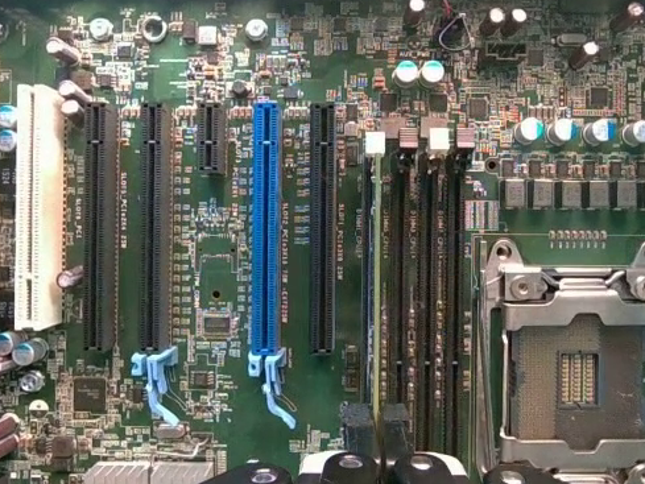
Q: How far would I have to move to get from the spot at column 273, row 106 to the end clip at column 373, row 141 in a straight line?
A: Straight line: 4.0 cm.
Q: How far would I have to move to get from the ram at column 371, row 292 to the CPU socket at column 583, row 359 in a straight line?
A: Straight line: 8.4 cm.
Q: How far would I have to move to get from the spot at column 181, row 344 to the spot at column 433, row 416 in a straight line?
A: Straight line: 9.7 cm.
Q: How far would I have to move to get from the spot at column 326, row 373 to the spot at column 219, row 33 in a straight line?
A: Straight line: 13.4 cm.
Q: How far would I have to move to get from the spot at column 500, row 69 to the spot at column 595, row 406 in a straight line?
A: Straight line: 13.1 cm.
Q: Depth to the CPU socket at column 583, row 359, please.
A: Maybe 19.0 cm.
